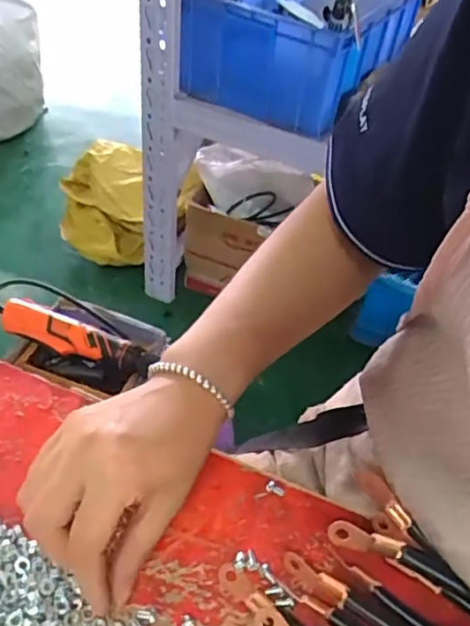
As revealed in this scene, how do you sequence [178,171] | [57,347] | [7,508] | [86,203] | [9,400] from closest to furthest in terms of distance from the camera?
[7,508]
[9,400]
[57,347]
[178,171]
[86,203]

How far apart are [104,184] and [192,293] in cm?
40.6

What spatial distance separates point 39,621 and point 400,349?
0.28 metres

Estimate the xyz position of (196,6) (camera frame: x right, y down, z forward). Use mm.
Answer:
(-74, -585, 1144)

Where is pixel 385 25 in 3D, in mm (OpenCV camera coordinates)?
(316, -603, 1250)

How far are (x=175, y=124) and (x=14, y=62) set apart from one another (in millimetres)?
1139

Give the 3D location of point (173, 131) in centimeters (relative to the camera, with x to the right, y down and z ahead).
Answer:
(-13.7, -40.3, 131.6)

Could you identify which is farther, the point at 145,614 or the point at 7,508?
the point at 7,508

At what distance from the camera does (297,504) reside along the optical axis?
0.36 metres

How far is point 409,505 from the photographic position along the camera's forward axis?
31.8 centimetres

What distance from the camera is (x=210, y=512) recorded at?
1.145 feet

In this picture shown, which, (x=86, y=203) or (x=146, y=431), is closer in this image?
(x=146, y=431)

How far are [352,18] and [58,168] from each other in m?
1.45

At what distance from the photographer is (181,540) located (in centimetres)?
33.3

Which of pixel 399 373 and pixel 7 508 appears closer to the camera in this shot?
pixel 7 508

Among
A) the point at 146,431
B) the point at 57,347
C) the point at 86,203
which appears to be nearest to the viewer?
the point at 146,431

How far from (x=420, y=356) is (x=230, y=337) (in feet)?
0.44

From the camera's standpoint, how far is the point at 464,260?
0.26 metres

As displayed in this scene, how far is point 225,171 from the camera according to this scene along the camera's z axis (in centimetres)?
153.3

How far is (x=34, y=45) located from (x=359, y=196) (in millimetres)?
2198

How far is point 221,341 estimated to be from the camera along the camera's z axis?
34.5 centimetres

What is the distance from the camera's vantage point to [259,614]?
30.2 cm

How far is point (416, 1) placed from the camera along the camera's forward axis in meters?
1.36
